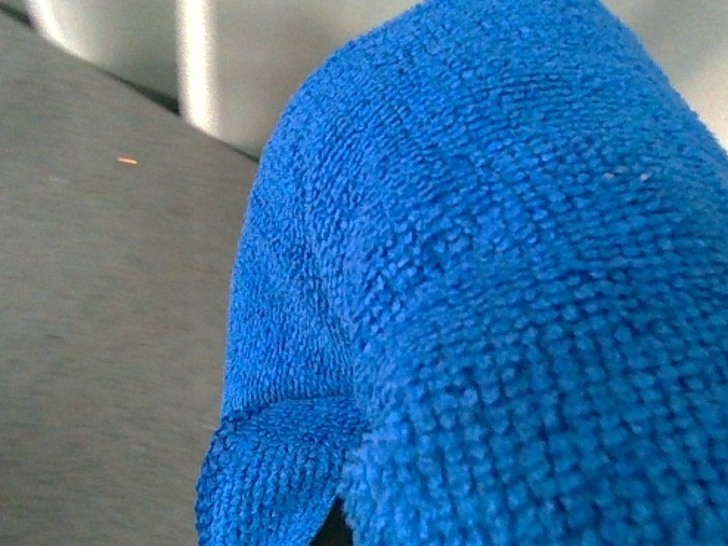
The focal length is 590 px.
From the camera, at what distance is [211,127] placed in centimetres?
47.2

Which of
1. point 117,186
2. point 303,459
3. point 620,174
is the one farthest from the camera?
point 117,186

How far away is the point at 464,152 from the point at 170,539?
368 millimetres

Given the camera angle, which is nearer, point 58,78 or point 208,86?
point 208,86

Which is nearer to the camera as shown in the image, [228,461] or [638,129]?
[638,129]

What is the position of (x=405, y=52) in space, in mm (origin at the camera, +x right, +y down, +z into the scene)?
(7, -35, 92)

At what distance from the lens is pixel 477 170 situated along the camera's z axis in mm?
71

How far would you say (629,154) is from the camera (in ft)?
0.229

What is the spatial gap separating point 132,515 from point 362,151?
0.357 meters

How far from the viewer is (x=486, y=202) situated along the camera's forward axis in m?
0.068

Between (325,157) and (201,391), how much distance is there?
1.134 ft

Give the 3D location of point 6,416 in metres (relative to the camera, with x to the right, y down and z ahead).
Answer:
(-0.225, 0.091, 0.374)

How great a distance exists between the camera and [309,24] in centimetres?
38.0

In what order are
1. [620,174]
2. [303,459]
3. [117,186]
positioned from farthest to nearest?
[117,186]
[303,459]
[620,174]

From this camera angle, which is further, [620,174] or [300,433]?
[300,433]

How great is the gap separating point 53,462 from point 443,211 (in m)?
0.383

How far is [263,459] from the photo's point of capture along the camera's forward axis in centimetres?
10.5

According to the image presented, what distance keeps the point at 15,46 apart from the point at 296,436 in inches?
20.40

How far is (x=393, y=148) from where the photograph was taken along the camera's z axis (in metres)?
0.080

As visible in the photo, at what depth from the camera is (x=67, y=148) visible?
460 millimetres

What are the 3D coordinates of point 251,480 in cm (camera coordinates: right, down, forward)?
(-2.0, 3.7, 10.5)

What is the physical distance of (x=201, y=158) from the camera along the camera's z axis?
1.586ft

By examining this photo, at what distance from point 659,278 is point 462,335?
0.022 metres
